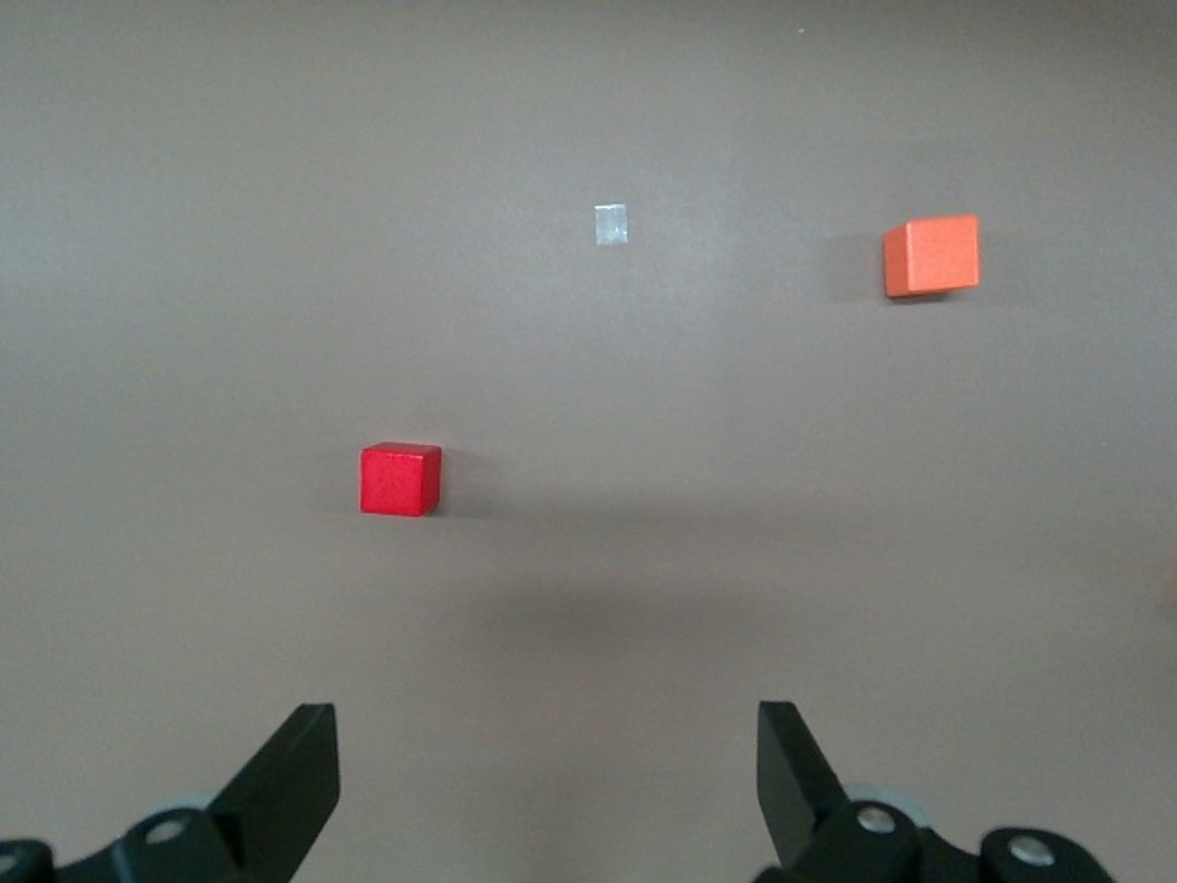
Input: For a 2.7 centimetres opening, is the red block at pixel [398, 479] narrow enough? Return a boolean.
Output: false
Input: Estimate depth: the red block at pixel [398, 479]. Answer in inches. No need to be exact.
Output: 21 inches
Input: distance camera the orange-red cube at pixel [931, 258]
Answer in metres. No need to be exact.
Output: 0.50 metres
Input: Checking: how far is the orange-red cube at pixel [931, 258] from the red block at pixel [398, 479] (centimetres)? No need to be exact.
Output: 42 centimetres
